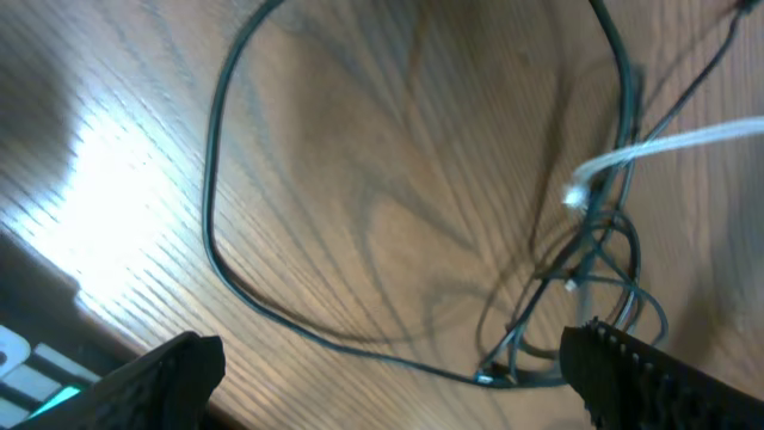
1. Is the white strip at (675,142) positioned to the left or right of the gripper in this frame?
Right
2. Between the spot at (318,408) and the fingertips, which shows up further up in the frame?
The fingertips
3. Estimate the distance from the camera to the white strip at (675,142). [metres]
Around 0.308 m
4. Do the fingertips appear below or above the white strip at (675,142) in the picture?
Below
